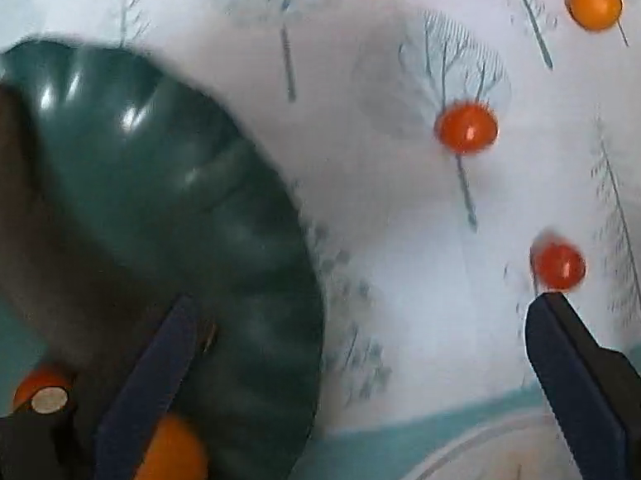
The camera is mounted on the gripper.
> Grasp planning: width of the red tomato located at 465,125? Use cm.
2.9
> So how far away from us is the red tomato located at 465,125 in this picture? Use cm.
24.8
